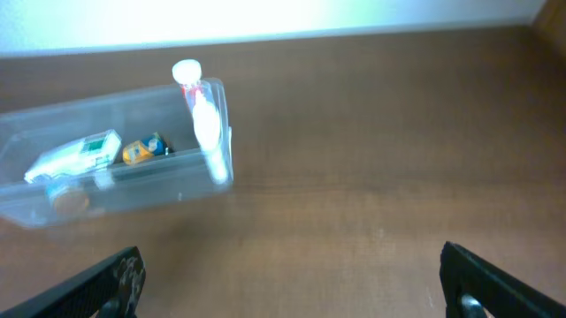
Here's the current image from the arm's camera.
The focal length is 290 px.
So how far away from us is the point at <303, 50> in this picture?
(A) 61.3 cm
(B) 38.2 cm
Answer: A
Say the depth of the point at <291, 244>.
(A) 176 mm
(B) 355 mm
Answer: B
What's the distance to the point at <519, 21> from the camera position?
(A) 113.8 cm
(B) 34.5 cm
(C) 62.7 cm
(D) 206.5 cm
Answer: C
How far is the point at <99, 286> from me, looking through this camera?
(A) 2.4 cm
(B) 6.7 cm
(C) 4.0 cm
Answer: B
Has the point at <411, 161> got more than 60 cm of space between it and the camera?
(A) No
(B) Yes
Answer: A
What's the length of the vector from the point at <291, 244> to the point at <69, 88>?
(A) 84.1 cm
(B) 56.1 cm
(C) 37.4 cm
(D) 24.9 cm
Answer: B
